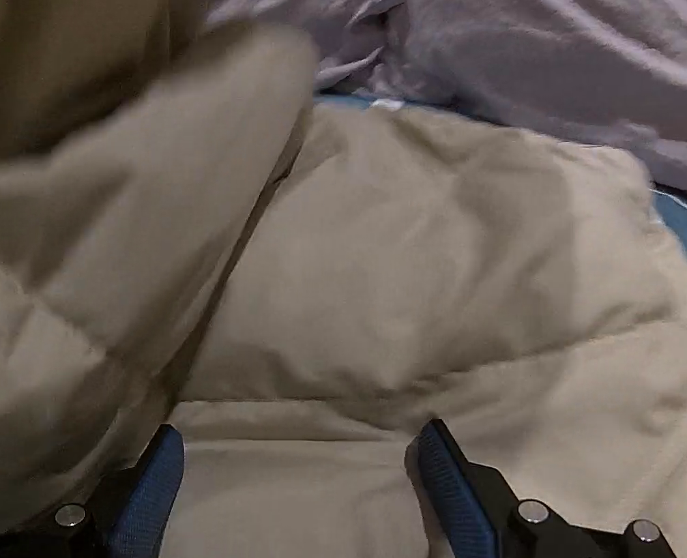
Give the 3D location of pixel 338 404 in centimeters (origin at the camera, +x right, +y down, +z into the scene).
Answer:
(-0.1, 3.7, 12.3)

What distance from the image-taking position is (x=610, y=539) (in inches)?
2.51

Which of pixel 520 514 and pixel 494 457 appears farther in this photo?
pixel 494 457

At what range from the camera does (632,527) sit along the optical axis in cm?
6.2

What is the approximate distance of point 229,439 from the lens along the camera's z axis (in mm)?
117

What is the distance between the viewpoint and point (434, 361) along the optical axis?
125 millimetres

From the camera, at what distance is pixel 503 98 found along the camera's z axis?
1.154 feet

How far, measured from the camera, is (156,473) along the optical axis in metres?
0.087

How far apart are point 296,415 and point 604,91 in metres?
0.382

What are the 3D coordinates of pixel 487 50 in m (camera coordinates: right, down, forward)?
(0.134, -0.209, 0.328)

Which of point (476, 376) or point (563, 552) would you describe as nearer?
point (563, 552)

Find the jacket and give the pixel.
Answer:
[439,287]

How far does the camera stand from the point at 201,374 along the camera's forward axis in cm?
12.2

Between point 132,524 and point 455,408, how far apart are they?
0.096 metres

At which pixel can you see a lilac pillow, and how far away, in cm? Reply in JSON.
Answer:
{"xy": [574, 15], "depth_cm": 27.2}

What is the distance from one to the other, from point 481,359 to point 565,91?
32.1 cm

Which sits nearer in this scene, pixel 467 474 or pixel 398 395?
pixel 467 474

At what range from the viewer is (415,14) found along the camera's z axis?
0.345 meters

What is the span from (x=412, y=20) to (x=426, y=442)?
0.387 meters
